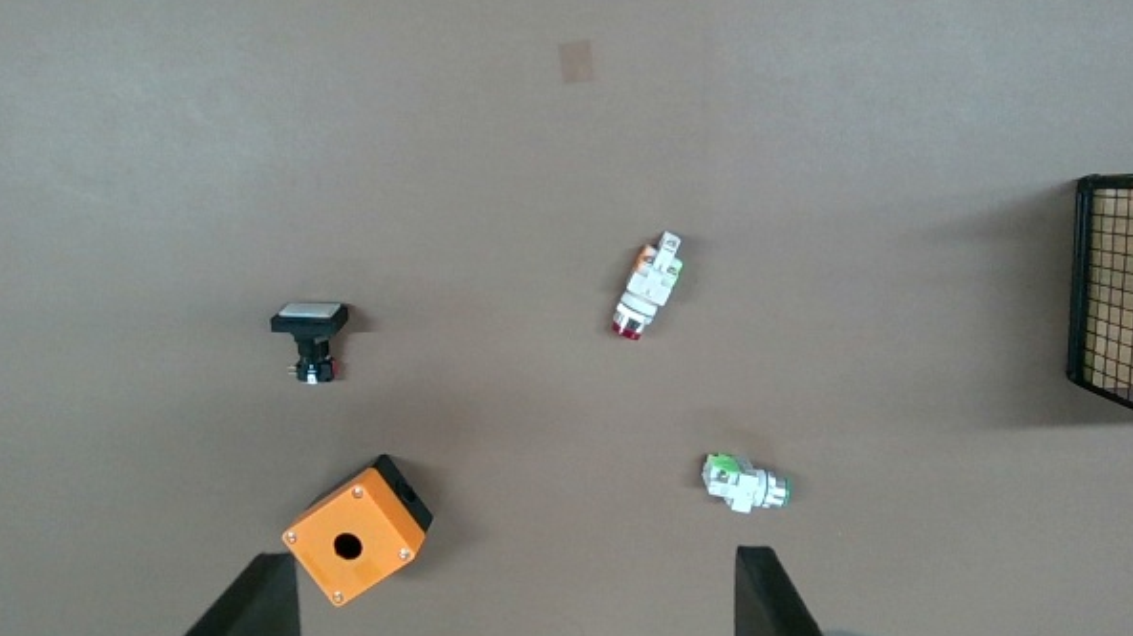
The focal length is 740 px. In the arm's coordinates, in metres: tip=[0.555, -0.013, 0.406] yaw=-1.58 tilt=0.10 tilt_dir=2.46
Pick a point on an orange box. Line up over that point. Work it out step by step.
Orange box: pixel (360, 535)
Spot straight below the gripper: (586, 280)
Offset right in the image ≈ -0.168 m
Offset up in the image ≈ -0.178 m
Image right, in the arm's axes = (cos(yaw), sin(yaw)) = (cos(-1.58), sin(-1.58)) = (-0.009, -1.000)
Image up, in the arm's axes = (-sin(yaw), cos(yaw)) = (1.000, -0.009)
Move = offset right × image right + offset up × image up = -0.168 × (-0.009, -1.000) + (-0.178) × (1.000, -0.009) = (-0.176, 0.170) m
Target = tip + move = (0.555, -0.013) + (-0.176, 0.170) = (0.379, 0.157) m
Distance to move = √((-0.176)² + 0.170²) = 0.245 m
Lined up to begin with (within 0.02 m)? 0.245 ≥ 0.02, so no
